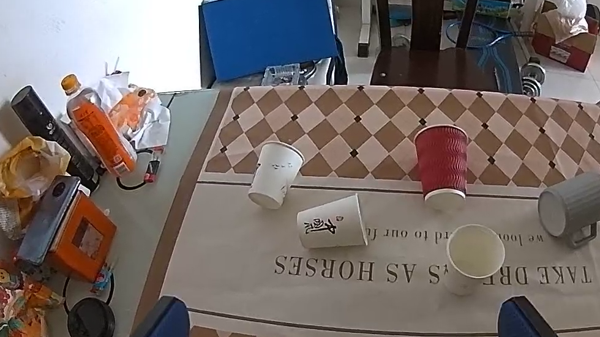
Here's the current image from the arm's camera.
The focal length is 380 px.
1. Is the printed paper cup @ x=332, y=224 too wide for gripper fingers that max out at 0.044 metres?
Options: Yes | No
Yes
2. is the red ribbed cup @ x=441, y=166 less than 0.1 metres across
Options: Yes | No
Yes
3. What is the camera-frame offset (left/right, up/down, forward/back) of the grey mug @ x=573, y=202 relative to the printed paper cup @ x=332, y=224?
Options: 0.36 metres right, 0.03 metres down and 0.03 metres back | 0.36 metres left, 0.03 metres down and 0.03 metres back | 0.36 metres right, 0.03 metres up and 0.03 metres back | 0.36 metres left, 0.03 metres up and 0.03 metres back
0.36 metres right, 0.03 metres up and 0.03 metres back
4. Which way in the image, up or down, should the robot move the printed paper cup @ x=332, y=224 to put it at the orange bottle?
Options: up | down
up
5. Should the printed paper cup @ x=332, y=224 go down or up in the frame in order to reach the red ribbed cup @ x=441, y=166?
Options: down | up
up
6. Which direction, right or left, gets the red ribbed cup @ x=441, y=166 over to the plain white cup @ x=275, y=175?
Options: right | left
left
